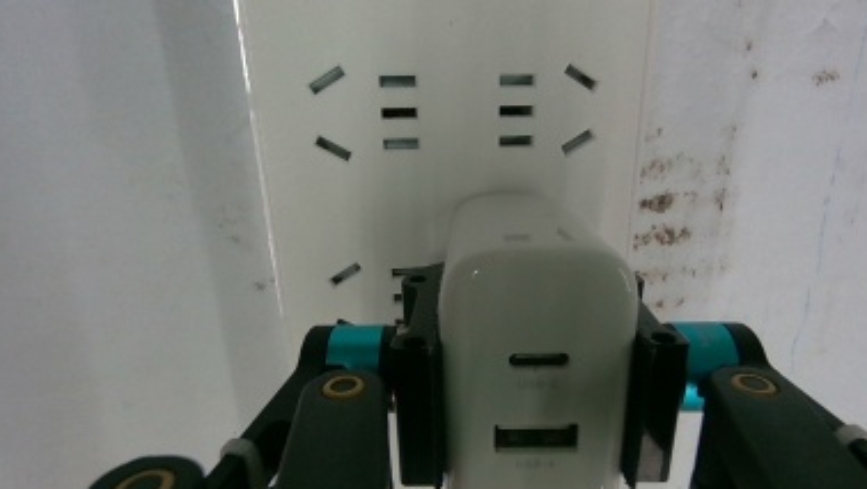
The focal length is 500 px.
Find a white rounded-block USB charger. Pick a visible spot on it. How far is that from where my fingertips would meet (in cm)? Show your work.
Where the fingertips would meet: at (504, 304), depth ~ 11.2 cm
White rounded-block USB charger: at (535, 402), depth ~ 7.8 cm
Forward = object depth - fingertip depth = 7.8 - 11.2 = -3.4 cm
Right of the fingertips ~ 0.2 cm
Down from the fingertips ~ 1.4 cm
Distance = sqrt(forward**2 + right**2 + down**2) = sqrt((-3.4)**2 + 0.2**2 + 1.4**2) = 3.7 cm
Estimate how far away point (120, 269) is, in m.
0.135
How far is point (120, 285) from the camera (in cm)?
13.6
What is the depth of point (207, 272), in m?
0.138
